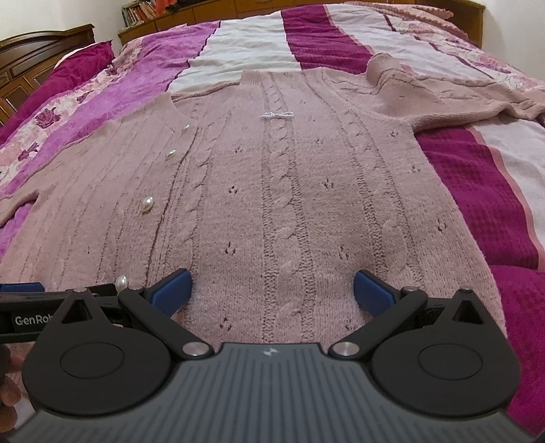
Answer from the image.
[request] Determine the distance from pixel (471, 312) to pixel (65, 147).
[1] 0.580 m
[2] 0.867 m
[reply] [1]
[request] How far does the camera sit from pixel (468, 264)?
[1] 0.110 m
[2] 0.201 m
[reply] [1]
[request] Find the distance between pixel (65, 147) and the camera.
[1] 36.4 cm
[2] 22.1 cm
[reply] [1]
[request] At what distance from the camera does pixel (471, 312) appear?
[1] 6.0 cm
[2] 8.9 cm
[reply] [1]
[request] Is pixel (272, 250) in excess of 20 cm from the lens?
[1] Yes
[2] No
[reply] [2]
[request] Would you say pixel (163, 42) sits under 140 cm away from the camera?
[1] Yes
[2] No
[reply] [1]
